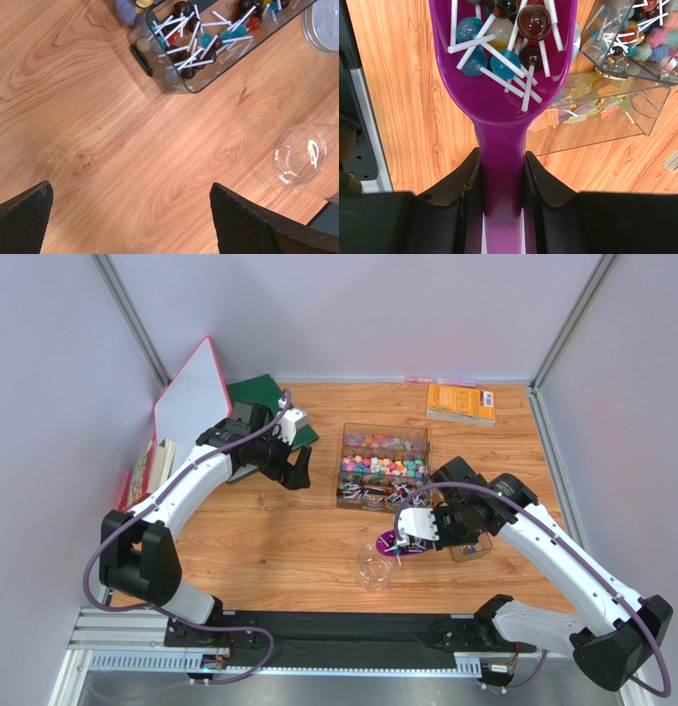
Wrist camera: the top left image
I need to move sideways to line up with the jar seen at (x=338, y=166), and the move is 8.2 inches to the right.
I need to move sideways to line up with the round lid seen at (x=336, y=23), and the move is 9.4 inches to the right.
